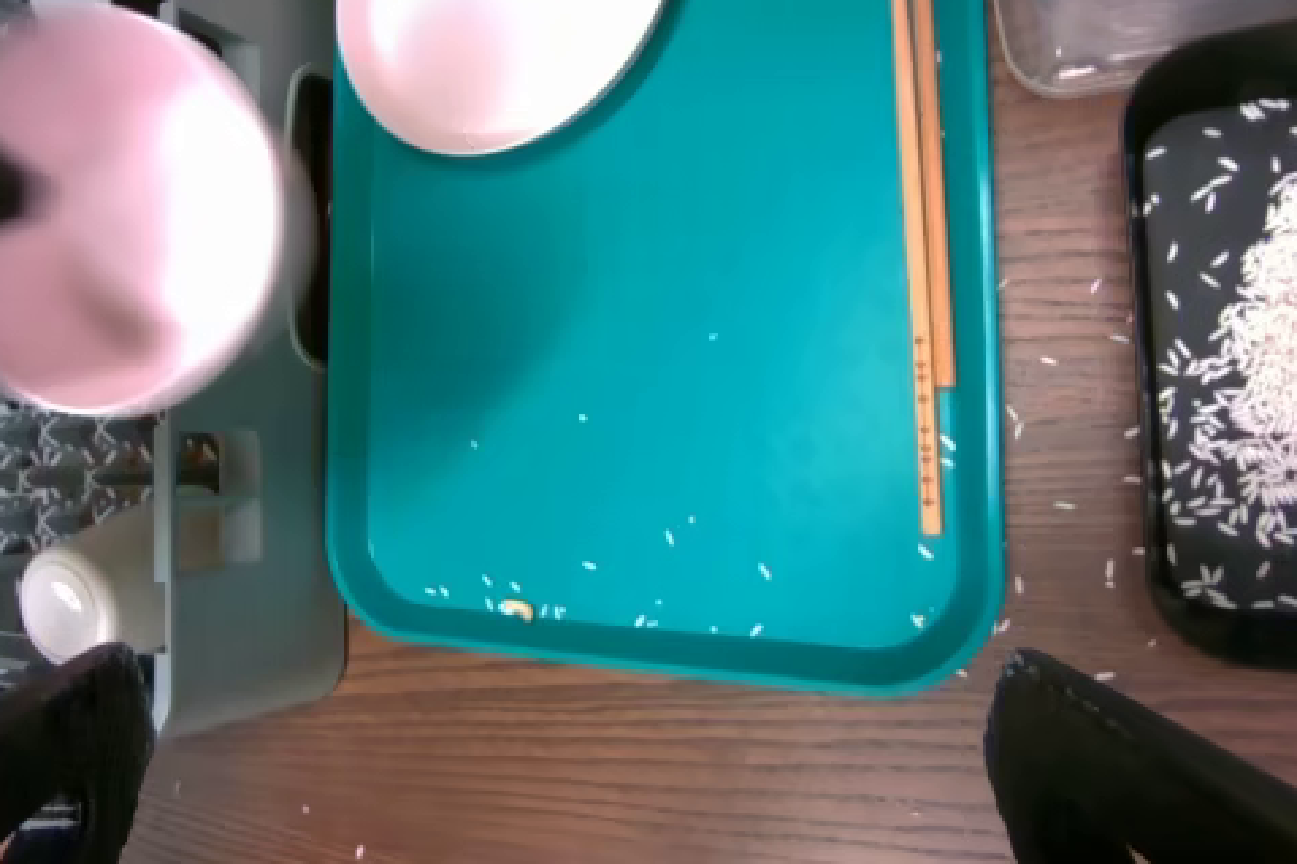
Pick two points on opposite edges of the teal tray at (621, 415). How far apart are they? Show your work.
True size ≈ 28.1 cm
Opposite edges: (666, 12), (666, 670)
Size in pixels = 670 − 12 = 658 px
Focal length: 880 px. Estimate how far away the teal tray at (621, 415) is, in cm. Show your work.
Depth = focal length × true size / size in pixels = 880 × 28.1 / 658 = 37.6 cm
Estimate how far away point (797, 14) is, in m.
0.36
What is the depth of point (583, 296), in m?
0.40
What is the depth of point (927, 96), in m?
0.33
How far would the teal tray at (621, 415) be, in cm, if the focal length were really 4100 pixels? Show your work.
Depth = focal length × true size / size in pixels = 4100 × 28.1 / 658 = 175.1 cm
